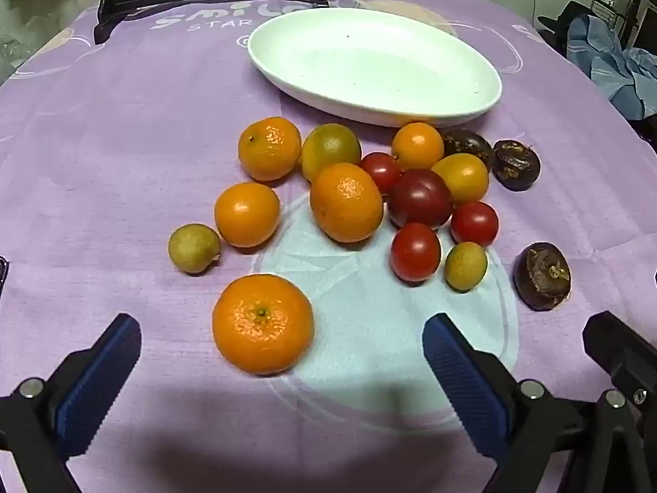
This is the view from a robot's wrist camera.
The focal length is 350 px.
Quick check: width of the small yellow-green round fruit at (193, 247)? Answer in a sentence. The small yellow-green round fruit at (193, 247) is roughly 0.028 metres across.
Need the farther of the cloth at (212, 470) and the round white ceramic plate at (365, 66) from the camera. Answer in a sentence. Of the cloth at (212, 470) and the round white ceramic plate at (365, 66), the one sitting further away is the round white ceramic plate.
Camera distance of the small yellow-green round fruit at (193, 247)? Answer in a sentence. Measured from the camera, the small yellow-green round fruit at (193, 247) is 0.177 metres away.
